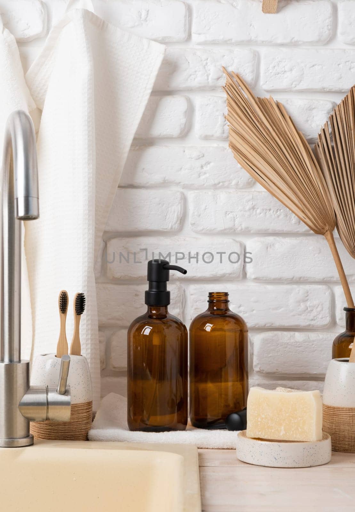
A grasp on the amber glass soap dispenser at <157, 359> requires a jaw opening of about 72 millimeters.
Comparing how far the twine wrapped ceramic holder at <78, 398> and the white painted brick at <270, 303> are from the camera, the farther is the white painted brick.
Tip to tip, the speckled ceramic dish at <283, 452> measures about 102 millimeters.
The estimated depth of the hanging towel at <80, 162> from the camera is 1013 millimeters.
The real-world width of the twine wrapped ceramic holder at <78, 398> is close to 73 millimeters.
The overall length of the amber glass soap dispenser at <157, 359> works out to 211 millimeters.
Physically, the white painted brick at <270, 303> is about 195 millimeters in length.
